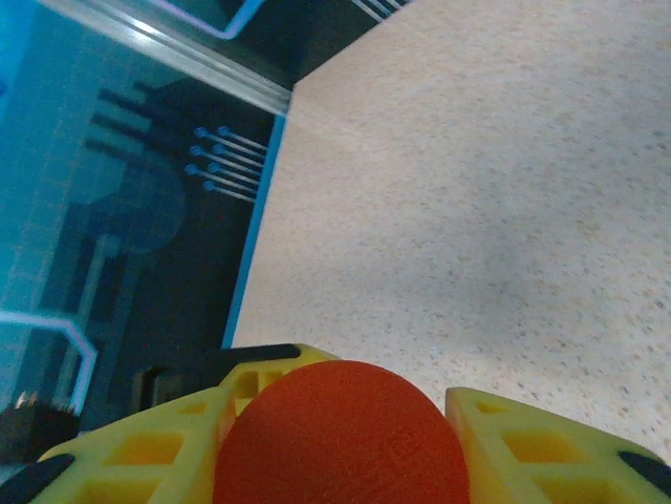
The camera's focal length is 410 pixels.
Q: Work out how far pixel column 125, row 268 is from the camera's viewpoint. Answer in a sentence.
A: The camera is separated from pixel column 125, row 268 by 69.7 centimeters.
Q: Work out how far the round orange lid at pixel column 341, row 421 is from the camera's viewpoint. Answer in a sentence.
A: The camera is separated from the round orange lid at pixel column 341, row 421 by 7.7 centimeters.
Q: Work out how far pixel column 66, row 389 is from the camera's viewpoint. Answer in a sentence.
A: The camera is separated from pixel column 66, row 389 by 65.2 centimeters.
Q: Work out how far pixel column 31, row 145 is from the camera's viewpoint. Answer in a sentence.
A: The camera is separated from pixel column 31, row 145 by 62.6 centimeters.
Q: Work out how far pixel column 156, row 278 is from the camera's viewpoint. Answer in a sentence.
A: The camera is separated from pixel column 156, row 278 by 72.5 centimeters.
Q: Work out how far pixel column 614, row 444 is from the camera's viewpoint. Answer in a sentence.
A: The camera is separated from pixel column 614, row 444 by 6.5 centimeters.
